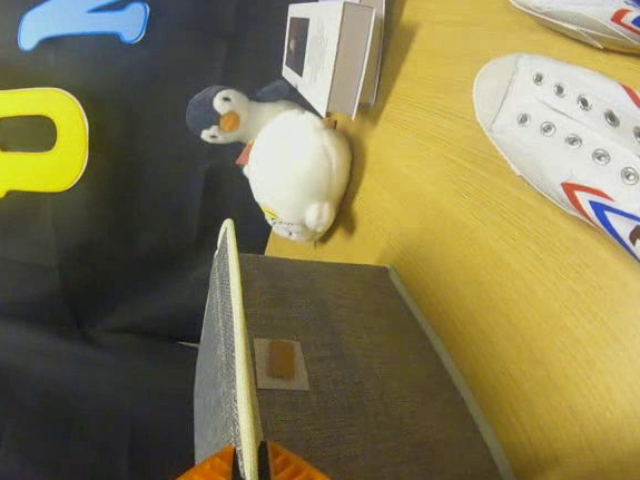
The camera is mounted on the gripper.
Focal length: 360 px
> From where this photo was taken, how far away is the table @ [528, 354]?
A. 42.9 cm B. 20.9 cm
B
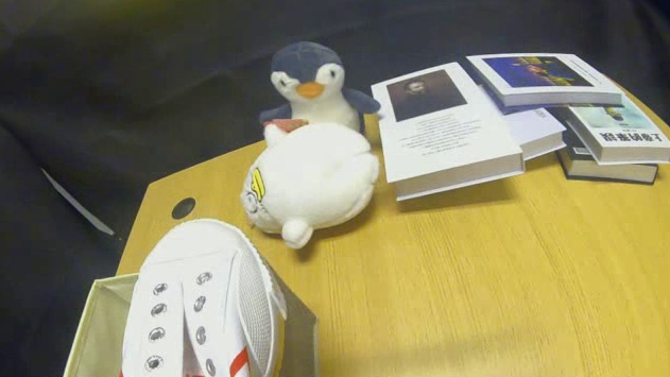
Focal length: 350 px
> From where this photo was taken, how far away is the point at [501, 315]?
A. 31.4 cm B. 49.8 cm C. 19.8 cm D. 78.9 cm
A
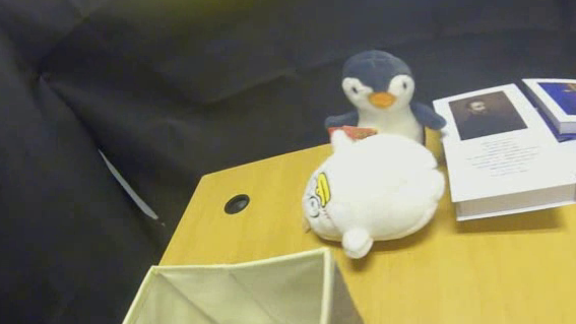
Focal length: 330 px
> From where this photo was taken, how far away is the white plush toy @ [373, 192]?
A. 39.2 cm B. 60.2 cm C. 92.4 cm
A
